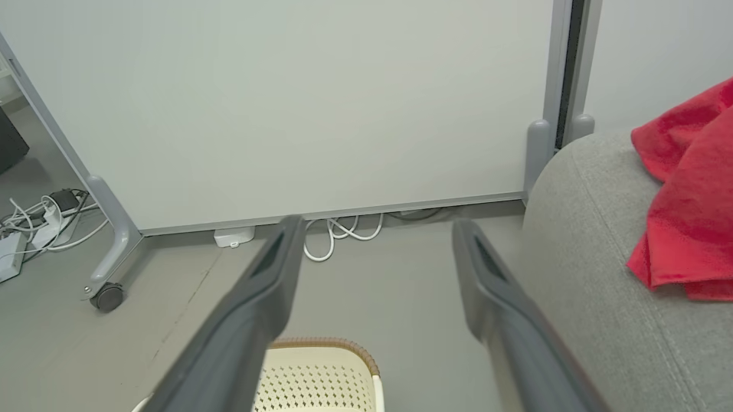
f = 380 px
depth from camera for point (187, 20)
The depth is 62.9 cm.

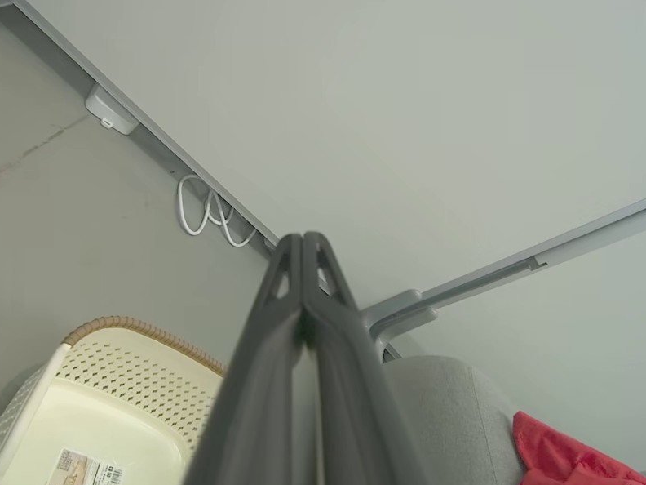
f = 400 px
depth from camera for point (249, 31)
The depth is 58.3 cm.

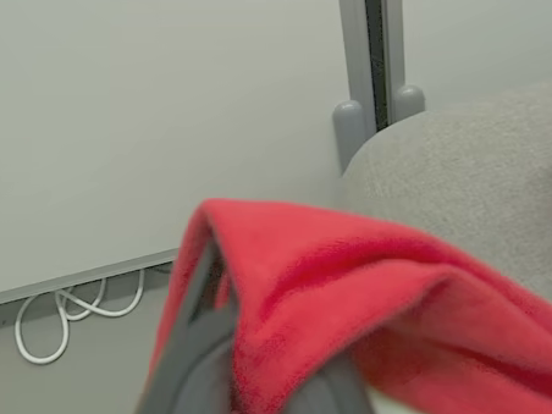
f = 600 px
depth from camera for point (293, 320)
The depth is 8.3 cm.

